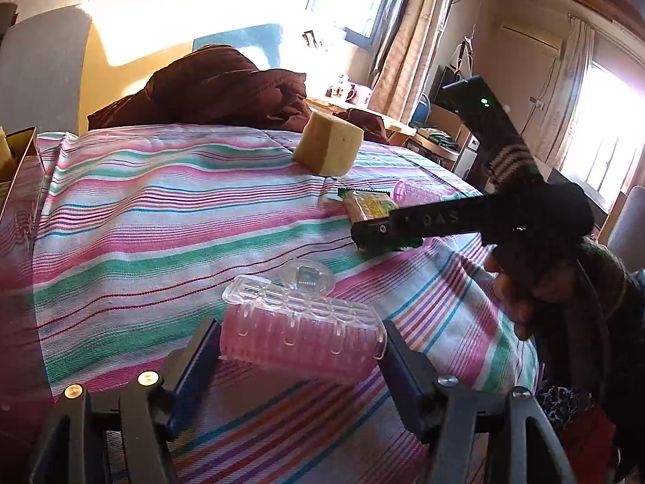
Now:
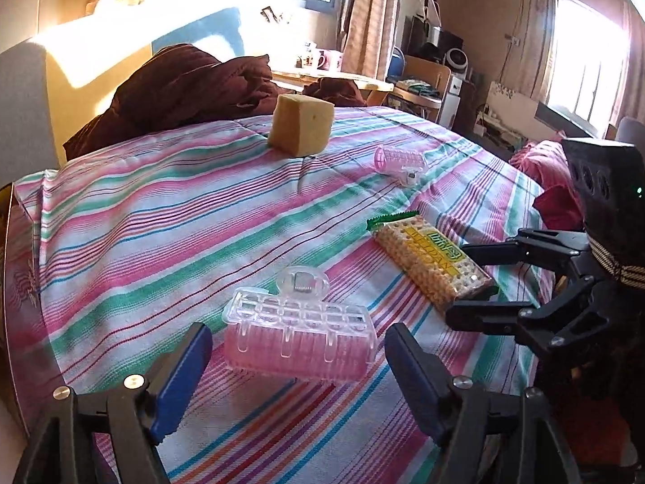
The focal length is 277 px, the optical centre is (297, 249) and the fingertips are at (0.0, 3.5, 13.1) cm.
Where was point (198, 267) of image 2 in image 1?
[209, 253]
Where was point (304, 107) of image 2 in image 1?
[336, 127]
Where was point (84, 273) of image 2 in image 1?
[87, 233]
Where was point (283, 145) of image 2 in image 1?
[307, 162]
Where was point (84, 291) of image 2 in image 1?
[82, 249]
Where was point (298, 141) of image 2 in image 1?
[324, 159]
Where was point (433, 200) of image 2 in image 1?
[446, 240]
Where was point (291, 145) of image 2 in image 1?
[315, 162]
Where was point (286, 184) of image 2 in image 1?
[307, 197]
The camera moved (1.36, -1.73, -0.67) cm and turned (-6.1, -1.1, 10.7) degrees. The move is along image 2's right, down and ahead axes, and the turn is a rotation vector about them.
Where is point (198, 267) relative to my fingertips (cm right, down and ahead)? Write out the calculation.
Match in image 1: (209, 253)
Lens distortion: small
Without the rotation = (209, 253) rotated by (6.1, 1.1, -10.7) degrees = (214, 239)
Parallax in y = 239 - 267 = -28 px
Pixels from centre = 239 - 249 = -10 px
Depth = (focal length * move down - pixels from centre * move ahead) / parallax = (277 * (-1.73) - (-10) * (-0.67)) / (-28) = (-479.21 - 6.7) / (-28) = -485.91 / (-28) = 17.4 cm
Right of the camera: about -6.5 cm
Down from the camera: about 1.2 cm
From the fingertips = (right, down, depth) - fingertips = (-6.5, 1.2, 17.4) - (0.0, 3.5, 13.1) = (-6.5, -2.3, 4.3) cm
If I closed now, would that point be between the fingertips? no
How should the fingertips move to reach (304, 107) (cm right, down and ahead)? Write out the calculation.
Match in image 1: (336, 127)
Lens distortion: too large to triangulate
Depth by eye: about 29.4 cm
Right of the camera: about 0.8 cm
Down from the camera: about -16.7 cm
From the fingertips = (right, down, depth) - fingertips = (0.8, -16.7, 29.4) - (0.0, 3.5, 13.1) = (0.8, -20.2, 16.3) cm
If I closed now, would that point be between the fingertips? no
